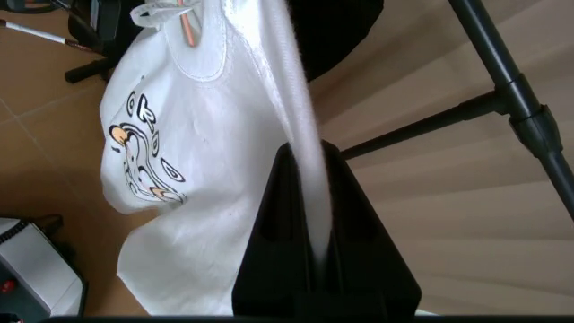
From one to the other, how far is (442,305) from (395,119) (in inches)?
30.13

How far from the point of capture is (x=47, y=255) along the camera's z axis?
2.589 ft

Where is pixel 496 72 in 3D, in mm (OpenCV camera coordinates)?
(206, -89, 280)

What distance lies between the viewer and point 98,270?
994 mm

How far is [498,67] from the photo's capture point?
27.8 centimetres

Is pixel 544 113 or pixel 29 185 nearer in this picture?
pixel 544 113

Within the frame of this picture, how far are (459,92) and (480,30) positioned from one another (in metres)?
0.49

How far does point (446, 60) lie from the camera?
2.181ft

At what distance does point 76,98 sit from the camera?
3.487 ft

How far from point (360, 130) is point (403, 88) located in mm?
271

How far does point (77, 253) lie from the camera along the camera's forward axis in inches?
38.40

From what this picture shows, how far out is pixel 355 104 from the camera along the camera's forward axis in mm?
973

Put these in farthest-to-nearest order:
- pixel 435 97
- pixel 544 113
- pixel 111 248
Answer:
1. pixel 111 248
2. pixel 435 97
3. pixel 544 113

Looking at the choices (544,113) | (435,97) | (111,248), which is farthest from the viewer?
(111,248)

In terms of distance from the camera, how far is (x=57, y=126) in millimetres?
1019

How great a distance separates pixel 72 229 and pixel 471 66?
4.181ft

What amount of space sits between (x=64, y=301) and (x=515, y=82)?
1.07 meters

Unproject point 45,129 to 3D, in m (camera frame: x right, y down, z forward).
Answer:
(-0.842, -0.117, 0.998)

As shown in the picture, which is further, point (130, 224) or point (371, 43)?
point (130, 224)

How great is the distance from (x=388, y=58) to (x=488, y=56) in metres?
0.52

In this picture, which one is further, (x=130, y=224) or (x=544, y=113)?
(x=130, y=224)

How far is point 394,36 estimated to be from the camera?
70.5 centimetres

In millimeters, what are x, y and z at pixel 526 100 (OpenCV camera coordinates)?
(235, -62, 281)
